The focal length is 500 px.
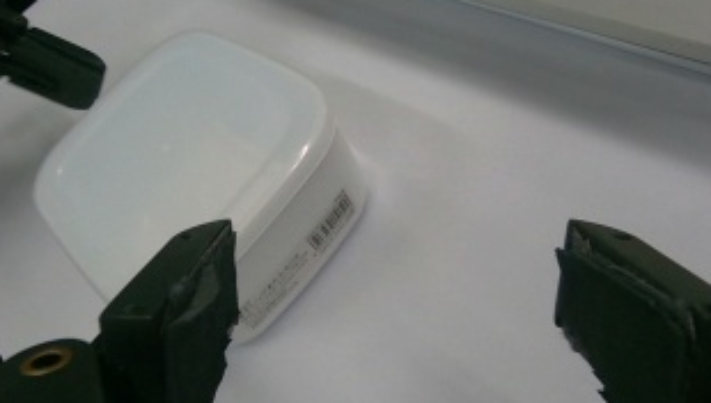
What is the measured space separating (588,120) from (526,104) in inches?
1.13

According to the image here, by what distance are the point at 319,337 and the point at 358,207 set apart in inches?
2.36

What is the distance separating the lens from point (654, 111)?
0.211 m

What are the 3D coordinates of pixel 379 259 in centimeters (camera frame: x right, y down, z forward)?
(1.1, 2.6, 21.9)

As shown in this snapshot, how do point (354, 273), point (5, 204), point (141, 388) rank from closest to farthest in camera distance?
point (141, 388) → point (354, 273) → point (5, 204)

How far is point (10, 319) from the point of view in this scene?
277 millimetres

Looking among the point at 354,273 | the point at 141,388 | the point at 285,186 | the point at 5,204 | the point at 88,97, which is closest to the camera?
the point at 141,388

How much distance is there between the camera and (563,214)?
20.2 centimetres

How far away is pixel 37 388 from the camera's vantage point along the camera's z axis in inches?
2.33

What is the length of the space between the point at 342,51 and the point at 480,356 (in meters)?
0.193

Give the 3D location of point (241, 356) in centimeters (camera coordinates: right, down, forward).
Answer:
(-5.0, 6.9, 21.8)

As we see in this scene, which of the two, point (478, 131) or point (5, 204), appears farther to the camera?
point (5, 204)

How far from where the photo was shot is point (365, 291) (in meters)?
0.213

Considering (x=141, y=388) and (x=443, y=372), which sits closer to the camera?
(x=141, y=388)

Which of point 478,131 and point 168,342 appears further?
point 478,131

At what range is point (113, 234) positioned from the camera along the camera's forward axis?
0.629 feet

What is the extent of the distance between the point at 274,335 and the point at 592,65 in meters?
0.191

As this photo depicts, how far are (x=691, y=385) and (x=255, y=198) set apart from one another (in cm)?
14.2

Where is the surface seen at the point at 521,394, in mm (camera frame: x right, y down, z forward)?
(59, 69, 173)

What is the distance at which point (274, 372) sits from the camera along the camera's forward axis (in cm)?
20.9

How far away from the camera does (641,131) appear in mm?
209

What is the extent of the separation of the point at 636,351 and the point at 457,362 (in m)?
0.117

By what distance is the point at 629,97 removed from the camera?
0.716ft
